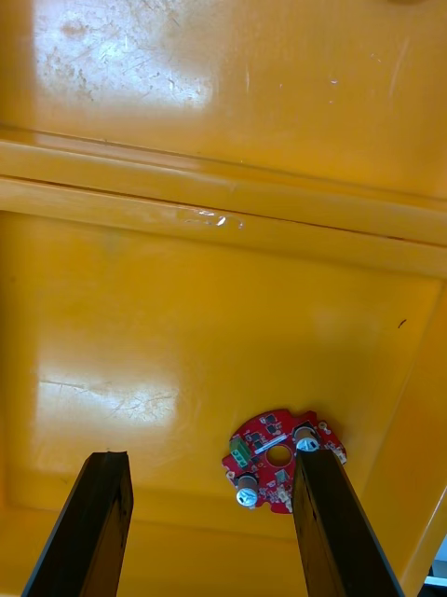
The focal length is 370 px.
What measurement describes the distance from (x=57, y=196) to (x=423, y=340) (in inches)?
9.79

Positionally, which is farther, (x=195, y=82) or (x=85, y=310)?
(x=85, y=310)

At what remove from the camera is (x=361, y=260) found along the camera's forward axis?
0.570ft

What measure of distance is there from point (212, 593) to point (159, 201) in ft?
1.000

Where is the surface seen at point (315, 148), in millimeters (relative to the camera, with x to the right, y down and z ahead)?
(60, -84, 217)

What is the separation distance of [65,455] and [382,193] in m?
0.306

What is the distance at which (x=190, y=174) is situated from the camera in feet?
0.533

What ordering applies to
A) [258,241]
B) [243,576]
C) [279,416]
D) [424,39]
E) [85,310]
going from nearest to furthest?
[258,241]
[424,39]
[85,310]
[279,416]
[243,576]

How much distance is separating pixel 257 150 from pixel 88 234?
0.388 feet

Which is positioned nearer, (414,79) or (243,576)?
(414,79)

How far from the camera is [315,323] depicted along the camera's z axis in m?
0.253

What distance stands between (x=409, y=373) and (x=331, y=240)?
0.506 feet

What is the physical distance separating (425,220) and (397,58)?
0.103m

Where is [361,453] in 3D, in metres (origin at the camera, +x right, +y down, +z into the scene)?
(0.117, 0.130, 0.288)

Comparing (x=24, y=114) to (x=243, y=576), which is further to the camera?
(x=243, y=576)

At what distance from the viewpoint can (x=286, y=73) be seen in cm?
20.4

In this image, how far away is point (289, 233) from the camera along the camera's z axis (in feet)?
0.557

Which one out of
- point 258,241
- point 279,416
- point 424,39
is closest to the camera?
point 258,241

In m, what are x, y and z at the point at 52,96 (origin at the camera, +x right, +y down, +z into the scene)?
(-0.095, -0.113, 0.212)

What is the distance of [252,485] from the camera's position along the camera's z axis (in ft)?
0.921

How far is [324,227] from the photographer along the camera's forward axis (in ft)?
0.552

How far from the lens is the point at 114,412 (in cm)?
28.2

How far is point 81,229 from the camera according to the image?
235 mm
